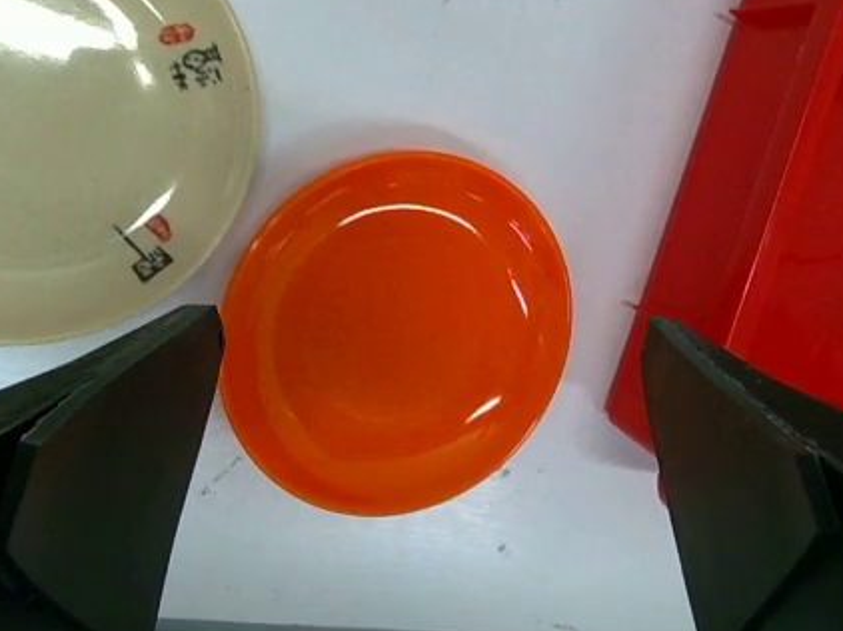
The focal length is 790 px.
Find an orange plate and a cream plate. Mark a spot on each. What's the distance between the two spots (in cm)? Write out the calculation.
Orange plate: at (400, 330), depth ~ 32.3 cm
Cream plate: at (20, 94), depth ~ 25.4 cm
Offset in the image plane ~ 14.6 cm
Depth offset = 32.3 - 25.4 = 6.9 cm
Straight-line distance = sqrt(offset in the image plane**2 + depth offset**2) = sqrt(14.6**2 + 6.9**2) = 16.1 cm
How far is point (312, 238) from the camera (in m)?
0.30
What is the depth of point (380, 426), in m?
0.33
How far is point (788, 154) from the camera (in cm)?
30.5
